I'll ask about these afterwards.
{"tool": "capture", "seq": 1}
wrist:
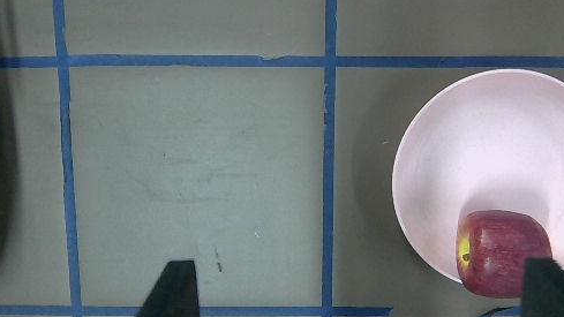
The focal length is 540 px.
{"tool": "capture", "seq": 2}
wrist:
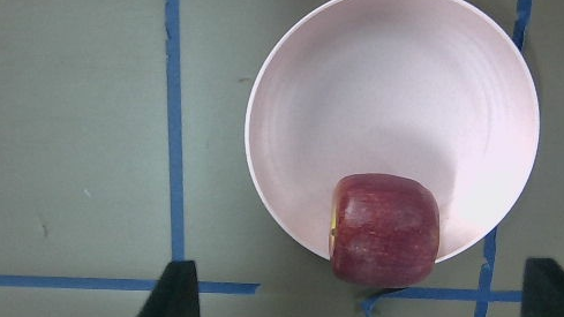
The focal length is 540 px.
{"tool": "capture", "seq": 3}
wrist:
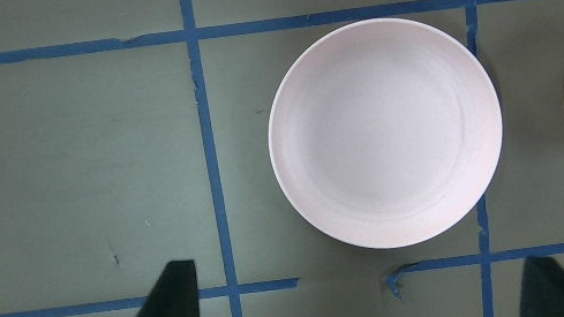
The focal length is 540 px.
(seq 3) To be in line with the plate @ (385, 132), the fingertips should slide 40 mm right.
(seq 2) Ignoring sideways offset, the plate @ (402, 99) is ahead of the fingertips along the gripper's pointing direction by 232 mm.
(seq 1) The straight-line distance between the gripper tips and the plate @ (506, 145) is 371 mm.
